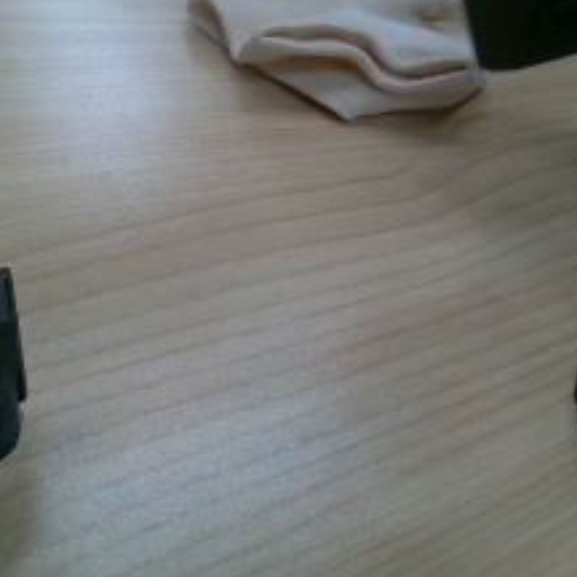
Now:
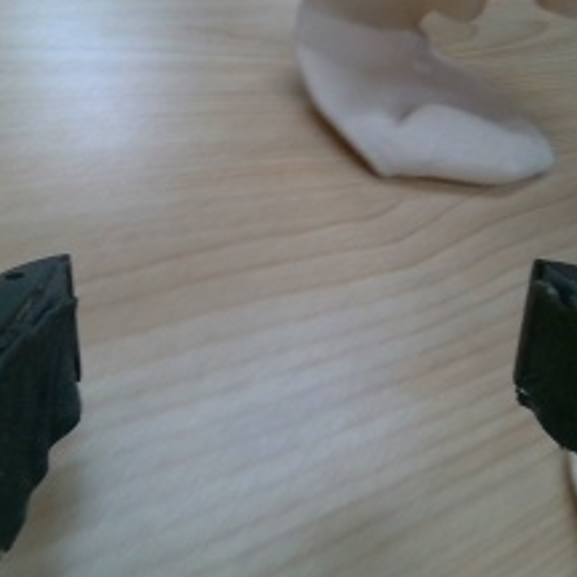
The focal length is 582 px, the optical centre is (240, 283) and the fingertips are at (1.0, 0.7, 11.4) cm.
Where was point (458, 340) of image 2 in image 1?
[474, 291]
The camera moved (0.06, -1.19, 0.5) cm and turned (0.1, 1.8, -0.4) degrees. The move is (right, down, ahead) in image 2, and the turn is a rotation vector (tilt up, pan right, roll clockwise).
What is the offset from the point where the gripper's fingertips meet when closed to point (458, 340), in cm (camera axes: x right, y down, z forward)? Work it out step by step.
Match in image 1: (474, 291)
Lens distortion: small
Without the rotation = (474, 291) rotated by (-0.1, -1.8, 0.4) degrees = (453, 293)
Shift in y = 293 - 340 = -47 px
Pixels from centre = 293 - 283 = 10 px
Depth = (focal length × move down - pixels from centre × move ahead) / shift = (582 × (-1.19) - 10 × 0.5) / (-47) = (-692.58 - 5) / (-47) = -697.58 / (-47) = 14.8 cm
Right of the camera = (x - centre x) × depth / focal length = (458 - 240) × 14.8 / 582 = 5.5 cm
Down from the camera = (y - centre y) × depth / focal length = (340 - 283) × 14.8 / 582 = 1.4 cm
Offset = (right, down, depth) - fingertips = (5.5, 1.4, 14.8) - (1.0, 0.7, 11.4) = (4.5, 0.7, 3.4) cm
Between the fingers? no
